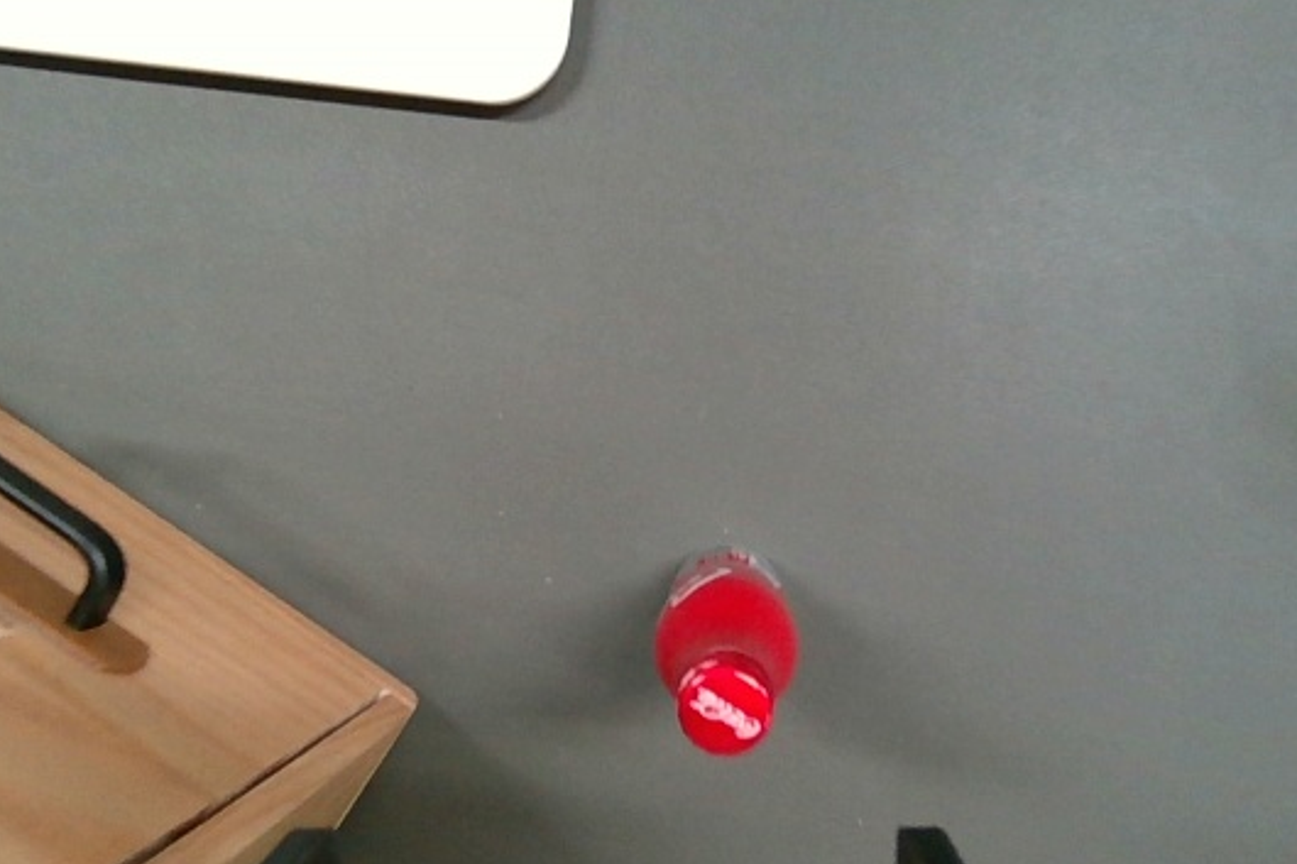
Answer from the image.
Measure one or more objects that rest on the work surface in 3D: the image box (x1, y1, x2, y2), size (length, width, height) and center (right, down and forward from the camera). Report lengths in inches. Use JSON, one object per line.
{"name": "red bottle", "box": [656, 548, 798, 754], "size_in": [1.8, 1.6, 7.3], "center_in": [1.1, 2.7, 13.7]}

